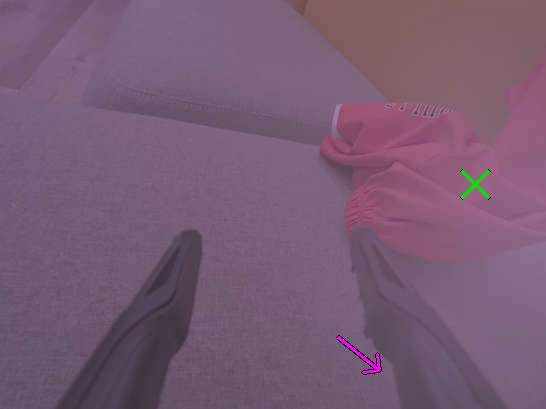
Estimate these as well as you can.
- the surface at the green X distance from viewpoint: 24.3 centimeters.
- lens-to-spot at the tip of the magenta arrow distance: 20.3 centimeters.
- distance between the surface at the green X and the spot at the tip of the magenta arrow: 13.3 centimeters.
